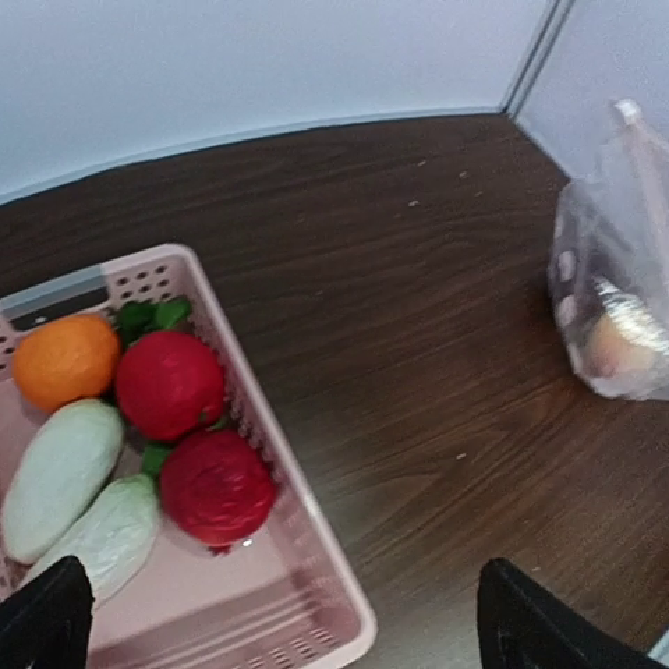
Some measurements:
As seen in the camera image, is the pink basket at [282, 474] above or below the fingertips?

above

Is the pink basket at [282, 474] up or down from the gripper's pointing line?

down

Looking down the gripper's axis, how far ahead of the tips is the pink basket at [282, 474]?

15.4 cm

